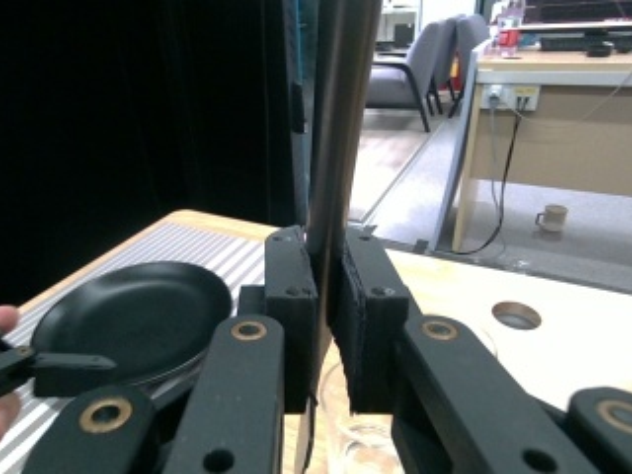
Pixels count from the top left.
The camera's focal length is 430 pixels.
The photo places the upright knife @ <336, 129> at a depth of seven centimetres.
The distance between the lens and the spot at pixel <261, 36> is one hundred thirty-four centimetres.
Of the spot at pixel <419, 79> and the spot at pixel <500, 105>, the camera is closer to the spot at pixel <500, 105>.
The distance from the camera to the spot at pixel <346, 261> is nine centimetres.
